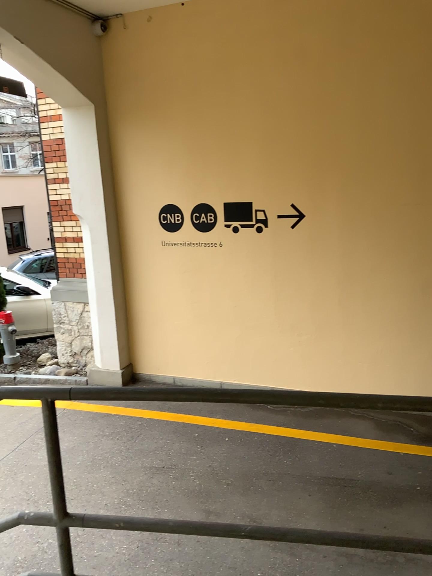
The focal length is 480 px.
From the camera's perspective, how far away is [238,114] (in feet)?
16.3

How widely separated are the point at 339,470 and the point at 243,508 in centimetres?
96

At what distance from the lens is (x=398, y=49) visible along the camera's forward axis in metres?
4.30

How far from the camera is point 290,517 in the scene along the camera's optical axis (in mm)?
3561

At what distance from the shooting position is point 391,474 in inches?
156

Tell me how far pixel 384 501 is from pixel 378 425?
1112 millimetres

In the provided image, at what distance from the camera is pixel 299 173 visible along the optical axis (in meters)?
4.88

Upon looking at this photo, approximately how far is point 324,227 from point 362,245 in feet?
1.39

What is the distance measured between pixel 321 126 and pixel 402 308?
6.49 ft

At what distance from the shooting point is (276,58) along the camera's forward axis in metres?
4.70

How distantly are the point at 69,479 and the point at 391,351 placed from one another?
10.8 ft

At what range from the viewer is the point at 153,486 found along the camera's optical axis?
12.9 ft

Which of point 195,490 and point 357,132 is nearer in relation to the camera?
point 195,490

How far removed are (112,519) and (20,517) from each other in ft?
0.93

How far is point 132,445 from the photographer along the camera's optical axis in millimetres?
4590

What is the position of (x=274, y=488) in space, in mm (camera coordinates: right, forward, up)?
(479, 3848, -1664)

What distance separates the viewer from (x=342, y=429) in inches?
183

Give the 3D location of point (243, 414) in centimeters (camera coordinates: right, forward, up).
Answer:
(28, 485, -134)

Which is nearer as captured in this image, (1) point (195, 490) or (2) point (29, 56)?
(1) point (195, 490)

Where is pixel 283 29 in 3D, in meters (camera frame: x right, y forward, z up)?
(0.66, 4.62, 2.44)

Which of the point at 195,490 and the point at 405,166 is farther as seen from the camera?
the point at 405,166
